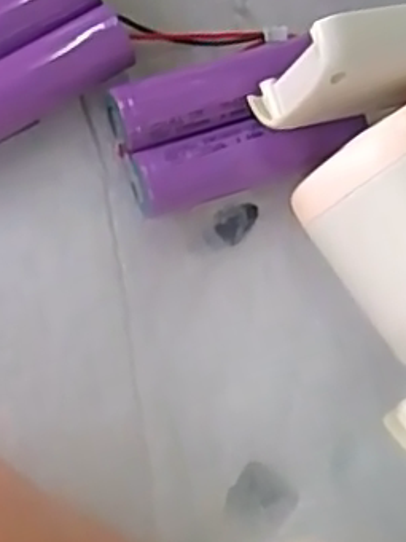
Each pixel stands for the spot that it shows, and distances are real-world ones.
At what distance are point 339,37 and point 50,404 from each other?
4.58 inches

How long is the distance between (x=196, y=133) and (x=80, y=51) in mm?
37

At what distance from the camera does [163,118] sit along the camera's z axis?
0.777ft

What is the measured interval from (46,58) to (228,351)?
3.62 inches

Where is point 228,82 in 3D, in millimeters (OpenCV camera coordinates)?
(7, -50, 238)

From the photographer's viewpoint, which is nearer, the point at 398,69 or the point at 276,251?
the point at 398,69

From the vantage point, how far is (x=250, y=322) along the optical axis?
0.248 meters

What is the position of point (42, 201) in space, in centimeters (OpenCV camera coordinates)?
(-4.4, -1.9, 24.3)

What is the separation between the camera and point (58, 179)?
0.245 meters

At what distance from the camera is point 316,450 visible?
24.3 centimetres

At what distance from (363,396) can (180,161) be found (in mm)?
80

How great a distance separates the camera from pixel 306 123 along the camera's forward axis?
231 millimetres

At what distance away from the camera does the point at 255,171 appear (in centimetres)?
24.4

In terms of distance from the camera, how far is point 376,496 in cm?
24.2

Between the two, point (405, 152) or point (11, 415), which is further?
point (11, 415)

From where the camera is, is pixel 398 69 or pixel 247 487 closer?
pixel 398 69

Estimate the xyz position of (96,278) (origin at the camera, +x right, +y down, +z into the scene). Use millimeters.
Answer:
(-29, 2, 241)

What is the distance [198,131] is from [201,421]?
7.7 cm

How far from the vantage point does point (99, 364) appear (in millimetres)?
238

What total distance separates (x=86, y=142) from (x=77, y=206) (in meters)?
0.019

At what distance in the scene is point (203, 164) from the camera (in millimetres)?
239
